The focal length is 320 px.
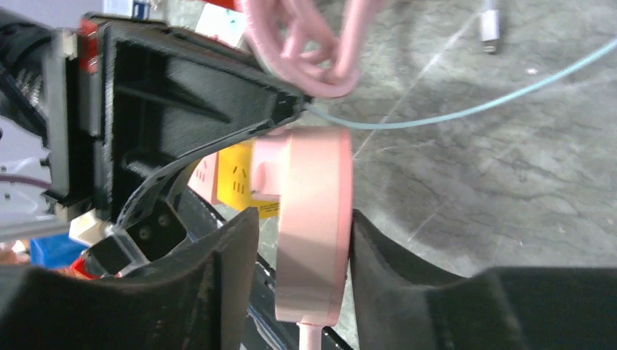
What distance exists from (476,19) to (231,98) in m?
0.16

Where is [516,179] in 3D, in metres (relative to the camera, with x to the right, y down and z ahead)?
(0.119, 0.004, 0.184)

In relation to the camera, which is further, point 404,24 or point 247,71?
point 404,24

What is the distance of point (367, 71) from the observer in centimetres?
24.6

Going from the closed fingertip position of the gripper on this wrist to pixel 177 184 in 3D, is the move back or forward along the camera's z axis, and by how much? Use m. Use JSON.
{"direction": "forward", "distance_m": 0.045}

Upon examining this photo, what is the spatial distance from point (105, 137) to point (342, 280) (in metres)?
0.12

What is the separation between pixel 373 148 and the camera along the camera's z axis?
0.25 metres

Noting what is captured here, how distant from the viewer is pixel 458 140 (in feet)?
0.67

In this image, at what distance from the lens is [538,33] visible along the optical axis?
17.2cm

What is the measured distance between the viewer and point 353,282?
0.392 feet

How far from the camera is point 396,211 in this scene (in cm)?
23.9

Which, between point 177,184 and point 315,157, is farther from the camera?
point 177,184

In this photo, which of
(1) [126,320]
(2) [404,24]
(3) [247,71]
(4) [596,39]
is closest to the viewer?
(1) [126,320]

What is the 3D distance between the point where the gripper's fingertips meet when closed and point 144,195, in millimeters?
81

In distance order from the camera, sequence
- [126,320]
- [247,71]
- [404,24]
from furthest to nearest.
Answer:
[404,24], [247,71], [126,320]

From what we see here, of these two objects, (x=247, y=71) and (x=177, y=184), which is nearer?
(x=247, y=71)

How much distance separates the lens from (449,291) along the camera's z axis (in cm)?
4.2

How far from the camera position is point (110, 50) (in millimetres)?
125

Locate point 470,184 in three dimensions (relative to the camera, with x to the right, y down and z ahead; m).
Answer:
(0.100, 0.007, 0.202)

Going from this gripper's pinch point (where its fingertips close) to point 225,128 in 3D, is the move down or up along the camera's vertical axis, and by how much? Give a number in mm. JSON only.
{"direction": "up", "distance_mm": 39}

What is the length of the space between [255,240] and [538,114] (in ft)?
0.55

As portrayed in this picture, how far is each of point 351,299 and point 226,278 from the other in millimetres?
206

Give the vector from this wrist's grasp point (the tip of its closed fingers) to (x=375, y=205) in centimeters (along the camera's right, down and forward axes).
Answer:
(5.4, 0.7, 10.2)

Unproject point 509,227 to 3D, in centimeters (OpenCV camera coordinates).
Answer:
(11.8, 3.3, 18.9)

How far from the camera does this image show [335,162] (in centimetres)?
12.9

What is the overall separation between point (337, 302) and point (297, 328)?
226 mm

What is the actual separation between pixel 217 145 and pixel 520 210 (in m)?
0.17
